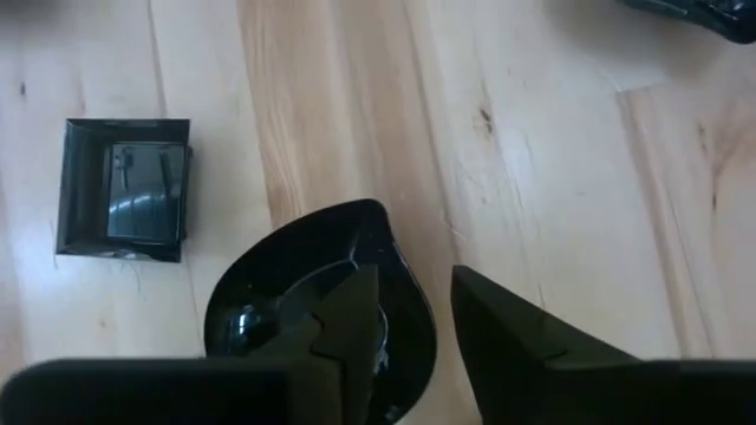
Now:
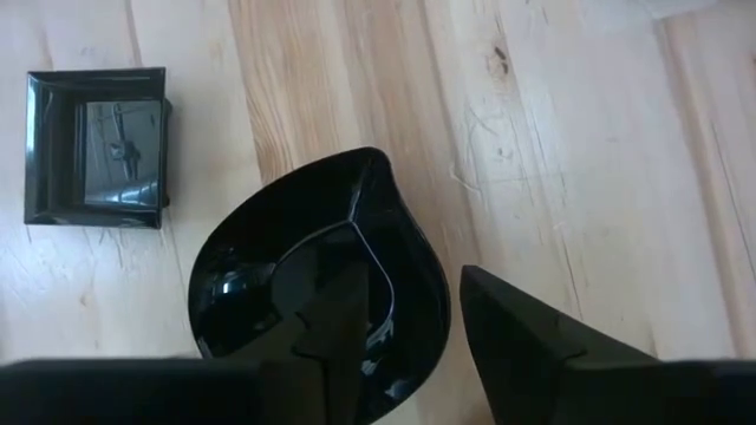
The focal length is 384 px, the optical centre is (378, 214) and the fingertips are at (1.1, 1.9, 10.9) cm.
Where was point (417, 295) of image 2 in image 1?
[407, 332]
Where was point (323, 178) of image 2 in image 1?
[327, 224]
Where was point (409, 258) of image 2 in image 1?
[401, 296]
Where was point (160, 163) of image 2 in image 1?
[180, 203]
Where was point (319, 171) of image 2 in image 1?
[324, 218]
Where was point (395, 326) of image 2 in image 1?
[388, 358]
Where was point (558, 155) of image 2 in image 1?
[533, 205]
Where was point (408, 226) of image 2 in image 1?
[400, 266]
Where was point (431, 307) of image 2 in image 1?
[420, 341]
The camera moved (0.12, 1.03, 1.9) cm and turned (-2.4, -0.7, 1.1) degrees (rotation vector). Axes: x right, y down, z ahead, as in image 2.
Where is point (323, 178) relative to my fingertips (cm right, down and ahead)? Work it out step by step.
Same point in image 1: (327, 224)
Lens distortion: small
Without the rotation = (327, 224) rotated by (2.4, 0.7, -1.1) degrees = (332, 209)
Shift in y = 209 - 178 = 31 px
Pixels from centre = 209 - 214 = -5 px
Depth = (focal length * move down - pixels from centre * move ahead) / shift = (384 * 1.03 - (-5) * 1.9) / 31 = (395.52 - (-9.5)) / 31 = 405.02 / 31 = 13.1 cm
Right of the camera = (x - centre x) * depth / focal length = (323 - 378) * 13.1 / 384 = -1.9 cm
Down from the camera = (y - centre y) * depth / focal length = (178 - 214) * 13.1 / 384 = -1.2 cm
From the fingertips = (right, down, depth) - fingertips = (-1.9, -1.2, 13.1) - (1.1, 1.9, 10.9) = (-3.0, -3.1, 2.2) cm
Between the fingers? no
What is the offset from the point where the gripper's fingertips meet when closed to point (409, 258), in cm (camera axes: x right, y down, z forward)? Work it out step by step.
Same point in image 1: (401, 296)
Lens distortion: small
Without the rotation = (401, 296) rotated by (2.4, 0.7, -1.1) degrees = (407, 279)
Shift in y = 279 - 258 = 21 px
Pixels from centre = 279 - 214 = 65 px
Depth = (focal length * move down - pixels from centre * move ahead) / shift = (384 * 1.03 - 65 * 1.9) / 21 = (395.52 - 123.5) / 21 = 272.02 / 21 = 13.0 cm
Right of the camera = (x - centre x) * depth / focal length = (409 - 378) * 13.0 / 384 = 1.0 cm
Down from the camera = (y - centre y) * depth / focal length = (258 - 214) * 13.0 / 384 = 1.5 cm
From the fingertips = (right, down, depth) - fingertips = (1.0, 1.5, 13.0) - (1.1, 1.9, 10.9) = (-0.1, -0.4, 2.1) cm
Between the fingers? no
